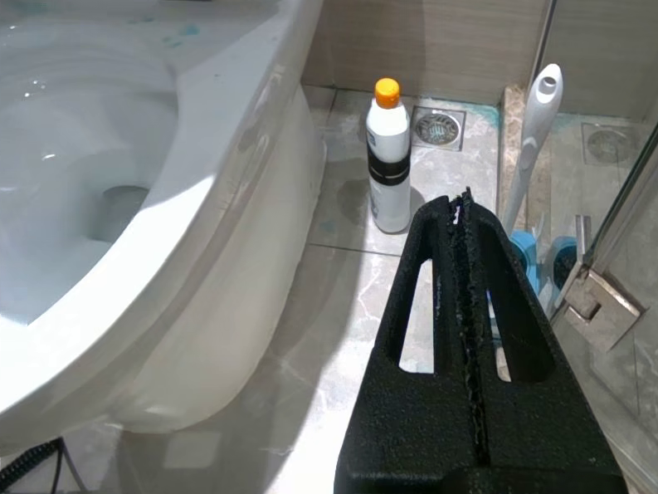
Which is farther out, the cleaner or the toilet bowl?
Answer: cleaner
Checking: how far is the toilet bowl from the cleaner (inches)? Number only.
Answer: 12.8
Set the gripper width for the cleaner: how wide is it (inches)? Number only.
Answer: 2.3
